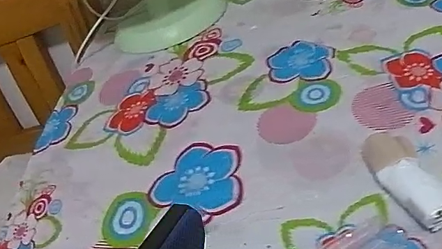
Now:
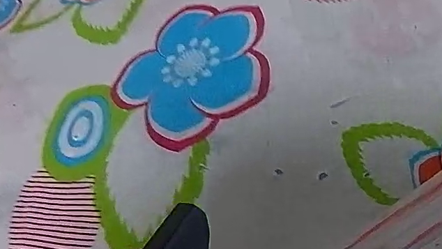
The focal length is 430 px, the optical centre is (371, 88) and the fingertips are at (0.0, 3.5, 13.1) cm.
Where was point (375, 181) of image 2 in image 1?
out of view
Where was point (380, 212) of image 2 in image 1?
out of view
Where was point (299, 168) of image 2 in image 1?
[256, 242]
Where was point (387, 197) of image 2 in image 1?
out of view
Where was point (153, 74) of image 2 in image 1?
[173, 187]
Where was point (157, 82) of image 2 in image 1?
[176, 192]
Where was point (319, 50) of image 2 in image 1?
[273, 175]
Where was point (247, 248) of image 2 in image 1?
out of view
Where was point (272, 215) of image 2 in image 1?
out of view
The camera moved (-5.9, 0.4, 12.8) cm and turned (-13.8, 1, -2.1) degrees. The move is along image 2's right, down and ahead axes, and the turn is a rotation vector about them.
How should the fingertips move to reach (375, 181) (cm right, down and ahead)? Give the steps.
Same point in image 1: out of view, so can't triangulate
Depth: about 15.7 cm
Right of the camera = (x - centre x) * depth / focal length = (375 - 371) * 15.7 / 430 = 0.1 cm
Down from the camera = (y - centre y) * depth / focal length = (181 - 88) * 15.7 / 430 = 3.4 cm
From the fingertips = (right, down, depth) - fingertips = (0.1, 3.4, 15.7) - (0.0, 3.5, 13.1) = (0.1, -0.1, 2.6) cm
Would the fingertips close on that exact spot? no
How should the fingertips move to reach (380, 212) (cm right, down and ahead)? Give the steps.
Same point in image 1: out of view, so can't triangulate
Depth: about 14.9 cm
Right of the camera = (x - centre x) * depth / focal length = (380 - 371) * 14.9 / 430 = 0.3 cm
Down from the camera = (y - centre y) * depth / focal length = (212 - 88) * 14.9 / 430 = 4.3 cm
From the fingertips = (right, down, depth) - fingertips = (0.3, 4.3, 14.9) - (0.0, 3.5, 13.1) = (0.3, 0.8, 1.8) cm
Would the fingertips close on that exact spot? no
